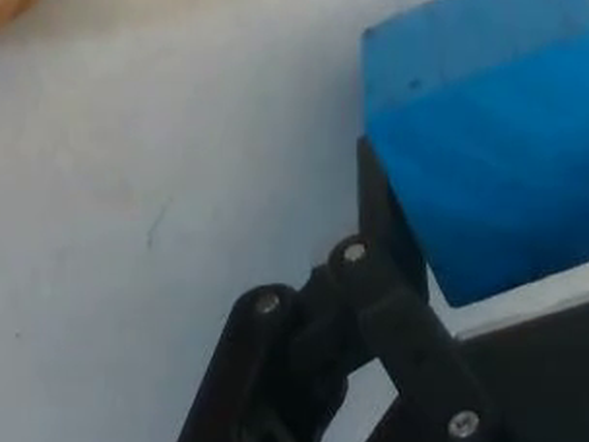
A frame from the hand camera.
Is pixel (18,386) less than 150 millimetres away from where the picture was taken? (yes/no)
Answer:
No
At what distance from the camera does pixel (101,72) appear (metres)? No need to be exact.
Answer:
Estimated at 0.32 metres.
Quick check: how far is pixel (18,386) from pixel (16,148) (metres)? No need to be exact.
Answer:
Around 0.08 metres, point to point.
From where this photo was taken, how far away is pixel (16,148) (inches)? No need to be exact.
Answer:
Approximately 13 inches.
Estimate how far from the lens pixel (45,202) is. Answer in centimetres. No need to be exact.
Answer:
Approximately 33 centimetres.
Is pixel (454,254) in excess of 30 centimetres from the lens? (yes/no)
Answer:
No
